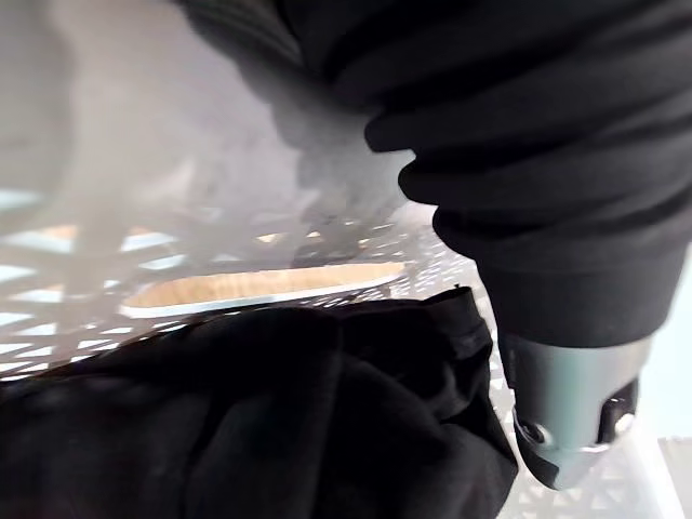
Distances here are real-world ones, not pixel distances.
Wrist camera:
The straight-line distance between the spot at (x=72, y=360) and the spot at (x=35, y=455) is 25 millimetres.
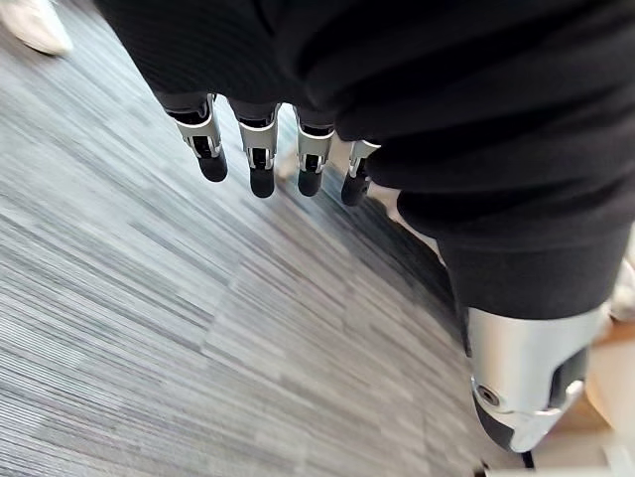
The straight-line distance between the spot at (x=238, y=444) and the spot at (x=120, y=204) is 623 millimetres.
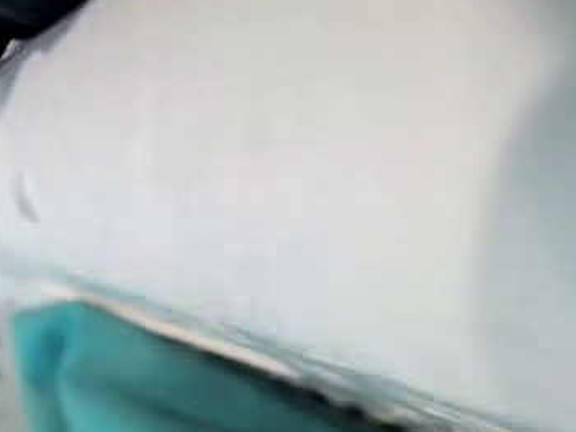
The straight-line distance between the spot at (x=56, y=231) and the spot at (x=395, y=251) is 59 millimetres.
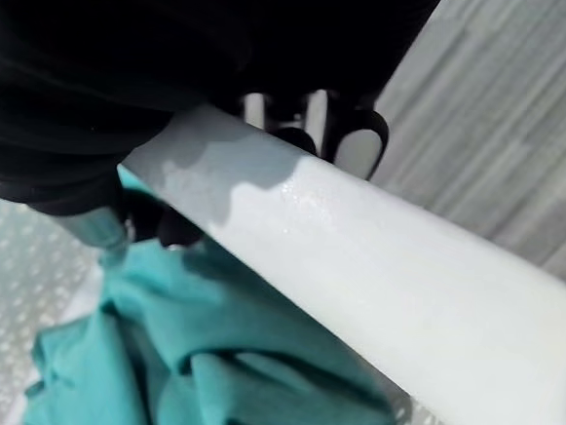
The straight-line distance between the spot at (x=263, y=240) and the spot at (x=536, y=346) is 51 millimetres.
